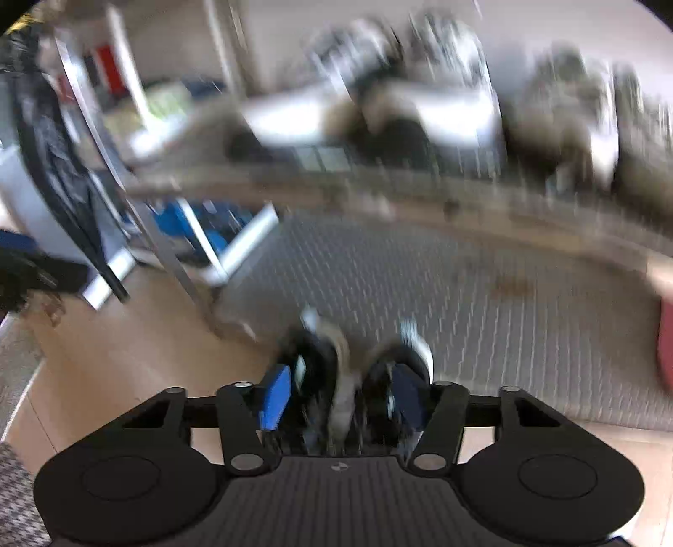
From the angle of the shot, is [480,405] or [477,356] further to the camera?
[477,356]

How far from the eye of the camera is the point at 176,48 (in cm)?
38.7

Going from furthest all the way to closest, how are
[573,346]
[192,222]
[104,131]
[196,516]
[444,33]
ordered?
[192,222] → [573,346] → [104,131] → [444,33] → [196,516]

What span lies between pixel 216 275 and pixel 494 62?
1.760 feet

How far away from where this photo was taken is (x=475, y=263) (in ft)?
1.512

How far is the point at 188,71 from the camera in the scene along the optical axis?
1.377 ft

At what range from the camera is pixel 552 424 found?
0.063m

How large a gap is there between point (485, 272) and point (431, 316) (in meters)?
0.122

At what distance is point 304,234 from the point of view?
0.570 m

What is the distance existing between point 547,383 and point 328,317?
0.310 metres

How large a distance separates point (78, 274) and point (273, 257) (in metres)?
0.491

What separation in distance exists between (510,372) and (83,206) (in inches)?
30.17

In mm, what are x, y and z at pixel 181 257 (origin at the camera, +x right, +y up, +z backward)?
(-314, 69, -547)

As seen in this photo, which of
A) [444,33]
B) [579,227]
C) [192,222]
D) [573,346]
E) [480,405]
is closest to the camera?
[480,405]

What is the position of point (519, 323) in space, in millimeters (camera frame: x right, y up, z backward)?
(242, -42, -380)

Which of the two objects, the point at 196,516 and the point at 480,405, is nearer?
the point at 196,516

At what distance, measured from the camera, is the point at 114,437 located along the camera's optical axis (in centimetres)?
5.2

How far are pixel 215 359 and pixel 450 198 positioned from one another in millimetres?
447

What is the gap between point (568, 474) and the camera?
43 millimetres

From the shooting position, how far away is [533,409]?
0.071 metres

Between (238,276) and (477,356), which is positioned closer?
(477,356)

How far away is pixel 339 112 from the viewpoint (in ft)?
0.557

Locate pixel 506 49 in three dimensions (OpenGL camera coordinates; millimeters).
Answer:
(209, 312, -266)
